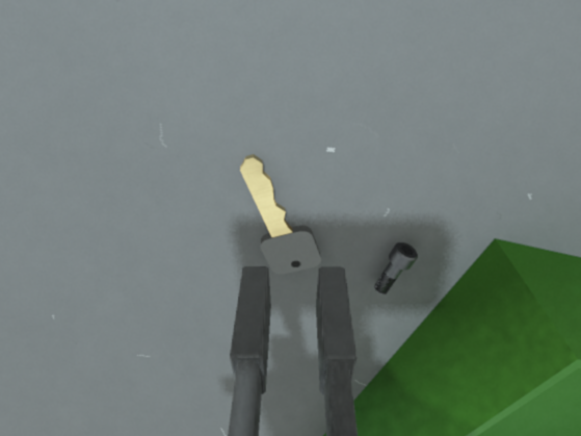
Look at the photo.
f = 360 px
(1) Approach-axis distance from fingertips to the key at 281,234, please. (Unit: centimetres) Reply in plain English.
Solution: 3.4 cm.
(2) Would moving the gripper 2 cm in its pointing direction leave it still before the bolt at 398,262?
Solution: Yes.
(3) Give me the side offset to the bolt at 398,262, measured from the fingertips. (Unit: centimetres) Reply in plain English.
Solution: 3.9 cm to the right, more or less.
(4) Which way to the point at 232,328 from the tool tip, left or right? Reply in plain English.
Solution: Looks like left.
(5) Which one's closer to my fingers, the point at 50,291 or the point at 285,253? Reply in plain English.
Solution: The point at 285,253, it's closer.
